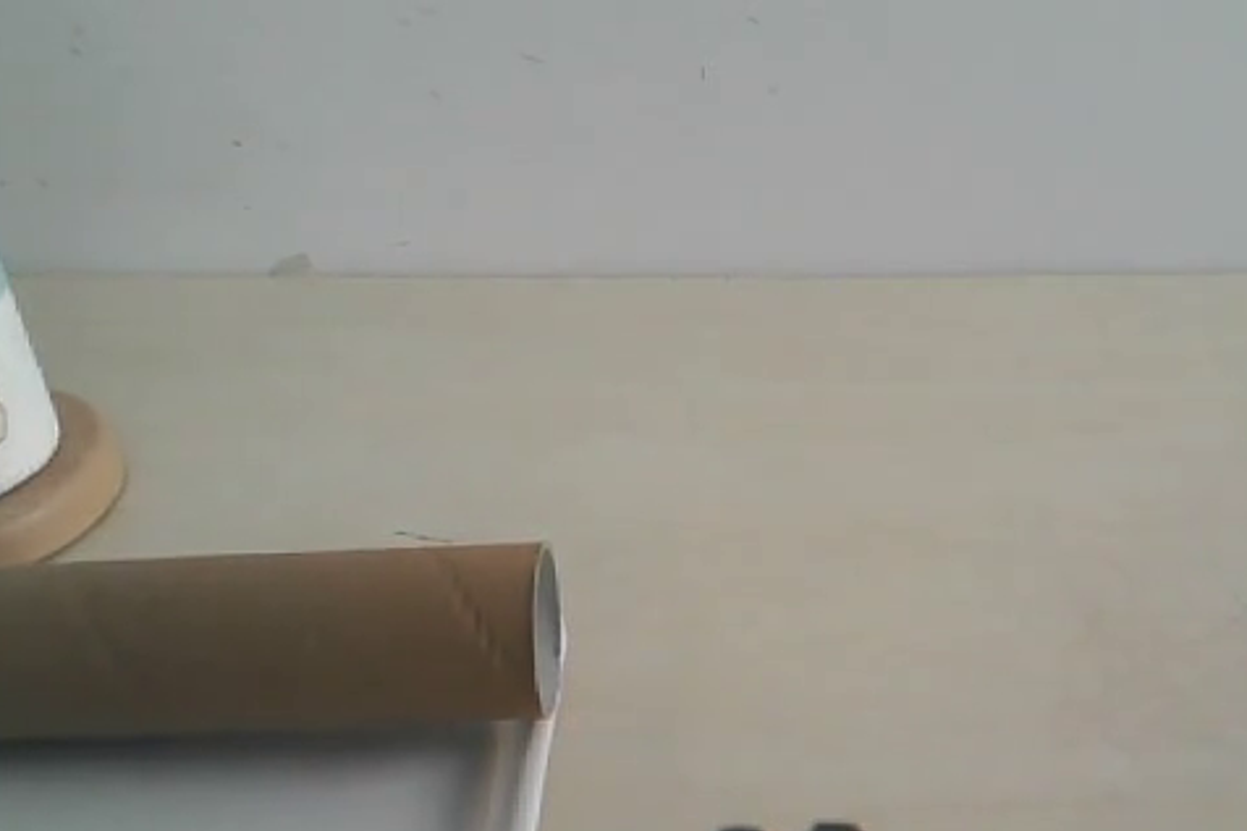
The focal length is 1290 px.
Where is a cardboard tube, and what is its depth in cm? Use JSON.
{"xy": [341, 640], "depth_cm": 34.4}
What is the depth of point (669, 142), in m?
0.618
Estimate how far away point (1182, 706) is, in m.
0.402
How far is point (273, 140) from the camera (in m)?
0.613
